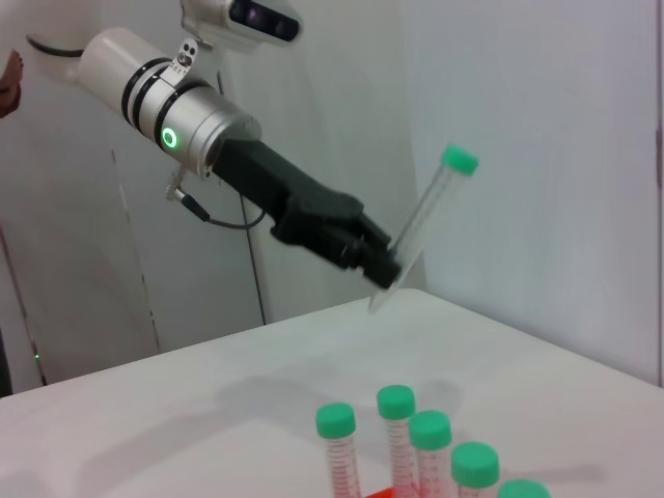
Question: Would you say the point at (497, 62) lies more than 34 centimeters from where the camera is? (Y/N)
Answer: Y

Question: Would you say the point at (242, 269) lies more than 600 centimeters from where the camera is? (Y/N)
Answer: N

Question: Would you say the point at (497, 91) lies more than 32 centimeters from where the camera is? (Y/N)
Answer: Y

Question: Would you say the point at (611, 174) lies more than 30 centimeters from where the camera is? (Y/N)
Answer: Y

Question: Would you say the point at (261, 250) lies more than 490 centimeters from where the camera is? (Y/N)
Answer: N

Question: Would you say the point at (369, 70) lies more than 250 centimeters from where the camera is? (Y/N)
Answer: N

